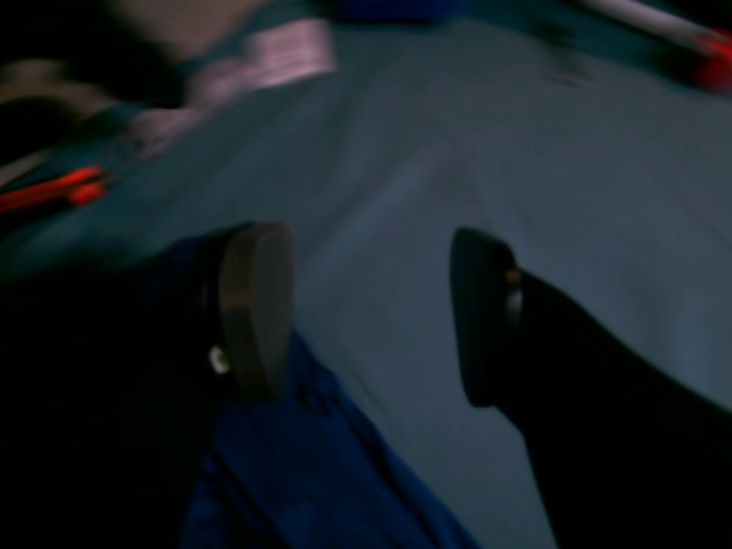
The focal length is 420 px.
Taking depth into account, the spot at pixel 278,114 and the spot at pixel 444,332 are twenty-six centimetres apart.
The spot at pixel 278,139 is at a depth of thirty-seven centimetres.
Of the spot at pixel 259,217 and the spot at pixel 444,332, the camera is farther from the spot at pixel 259,217.
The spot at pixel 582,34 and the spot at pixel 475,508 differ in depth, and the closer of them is the spot at pixel 475,508.
